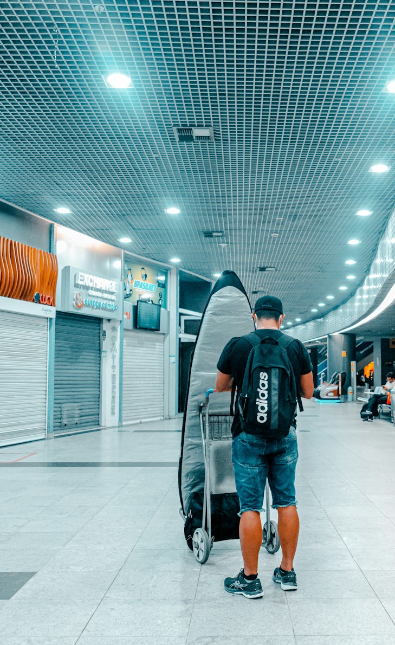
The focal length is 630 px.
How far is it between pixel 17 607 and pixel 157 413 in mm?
13684

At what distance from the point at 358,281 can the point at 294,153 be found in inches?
485

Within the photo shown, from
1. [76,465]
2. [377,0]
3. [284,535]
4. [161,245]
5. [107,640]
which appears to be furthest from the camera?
[161,245]

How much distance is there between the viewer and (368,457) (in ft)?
29.3

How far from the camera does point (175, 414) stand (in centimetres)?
1782

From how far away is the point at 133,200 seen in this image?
10360 mm

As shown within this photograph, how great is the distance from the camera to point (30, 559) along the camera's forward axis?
3.95m

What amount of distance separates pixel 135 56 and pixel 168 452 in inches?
229

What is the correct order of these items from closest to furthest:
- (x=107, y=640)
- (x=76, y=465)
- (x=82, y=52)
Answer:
(x=107, y=640) → (x=82, y=52) → (x=76, y=465)

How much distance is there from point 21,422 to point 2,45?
6974 mm

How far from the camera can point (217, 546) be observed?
4.35 metres

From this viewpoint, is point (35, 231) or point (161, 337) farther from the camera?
point (161, 337)

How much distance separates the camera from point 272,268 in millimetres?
16828

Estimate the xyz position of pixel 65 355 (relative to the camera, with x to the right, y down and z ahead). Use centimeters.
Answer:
(-261, 66, 1269)

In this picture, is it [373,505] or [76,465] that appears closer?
[373,505]

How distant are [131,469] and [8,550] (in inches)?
146

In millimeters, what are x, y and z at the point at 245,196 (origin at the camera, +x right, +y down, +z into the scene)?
(755, -1982, 9940)

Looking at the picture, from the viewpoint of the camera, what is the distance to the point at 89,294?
13072 millimetres

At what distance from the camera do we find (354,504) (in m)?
5.51

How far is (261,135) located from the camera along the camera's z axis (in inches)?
291

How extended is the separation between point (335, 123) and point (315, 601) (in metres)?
5.40

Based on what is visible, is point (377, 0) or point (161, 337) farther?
point (161, 337)

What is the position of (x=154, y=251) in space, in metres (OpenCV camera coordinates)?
(-1.00, -1.66, 14.80)
